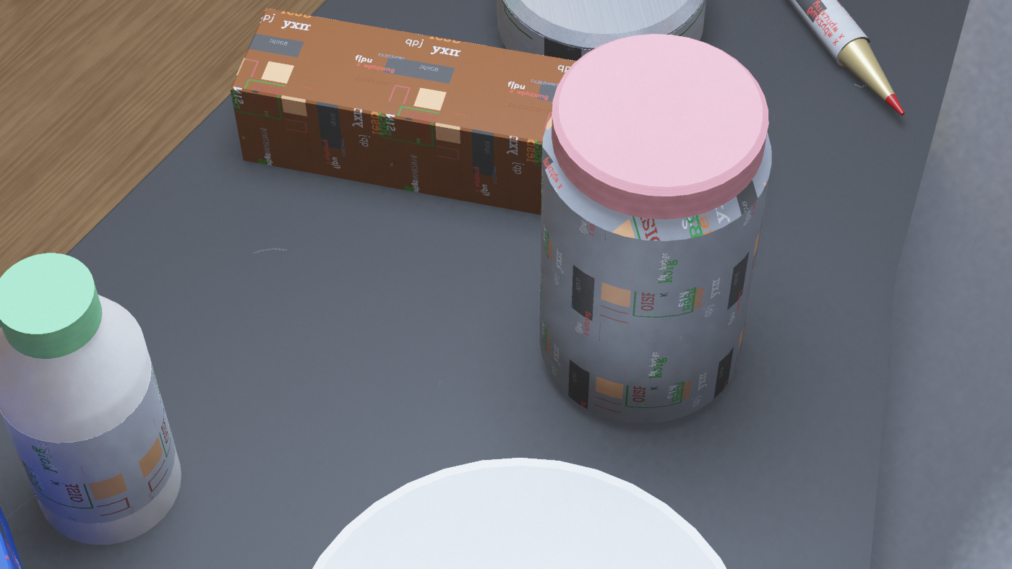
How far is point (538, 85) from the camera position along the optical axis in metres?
0.70

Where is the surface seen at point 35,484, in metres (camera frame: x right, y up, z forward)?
(-0.155, -0.066, 0.616)

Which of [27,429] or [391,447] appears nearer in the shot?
[27,429]

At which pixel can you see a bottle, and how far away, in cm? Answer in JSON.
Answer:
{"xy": [83, 404], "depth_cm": 57.1}

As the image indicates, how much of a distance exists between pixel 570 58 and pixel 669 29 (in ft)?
0.13

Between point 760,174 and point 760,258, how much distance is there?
0.12m

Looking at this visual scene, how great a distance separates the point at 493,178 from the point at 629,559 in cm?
16.5

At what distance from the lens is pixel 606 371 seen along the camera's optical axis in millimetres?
634

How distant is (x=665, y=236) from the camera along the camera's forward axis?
57.0 cm

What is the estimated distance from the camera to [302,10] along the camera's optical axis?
172.1 centimetres

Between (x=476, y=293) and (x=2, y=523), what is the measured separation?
0.629ft

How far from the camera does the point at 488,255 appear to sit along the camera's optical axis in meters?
0.71

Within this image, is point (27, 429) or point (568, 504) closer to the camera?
point (27, 429)

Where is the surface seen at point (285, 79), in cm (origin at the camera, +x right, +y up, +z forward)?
(-8.3, 7.7, 70.2)

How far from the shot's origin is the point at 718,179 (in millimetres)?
560

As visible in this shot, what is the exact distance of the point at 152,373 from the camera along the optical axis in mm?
598

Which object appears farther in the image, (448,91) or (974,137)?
(448,91)

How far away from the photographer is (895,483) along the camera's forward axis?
585 mm
